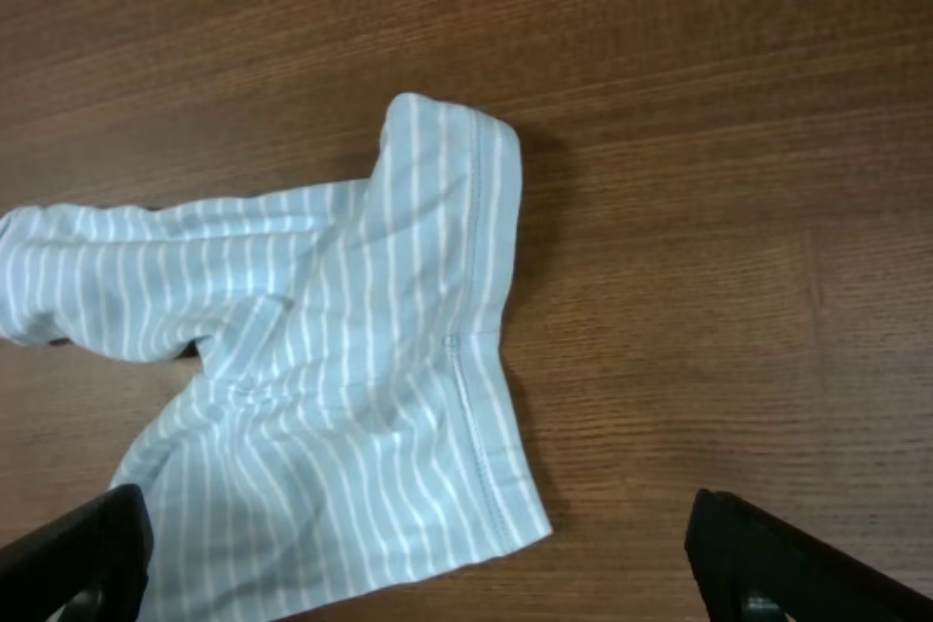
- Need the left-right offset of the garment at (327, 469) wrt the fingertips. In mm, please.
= 47 to the left
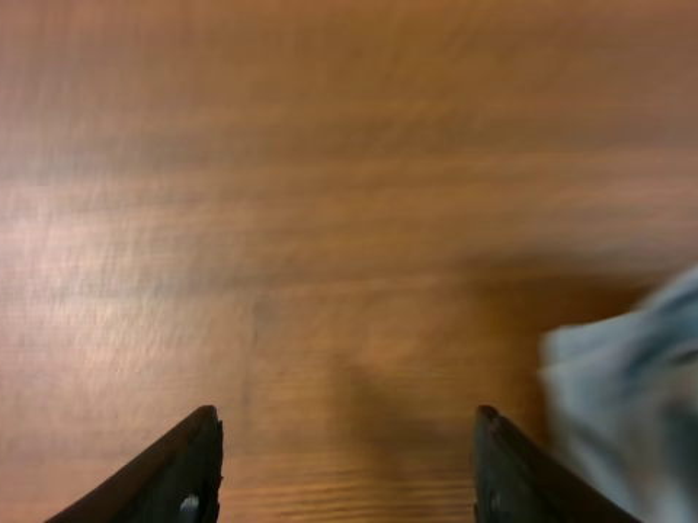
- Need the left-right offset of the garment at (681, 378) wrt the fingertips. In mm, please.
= 115 to the right
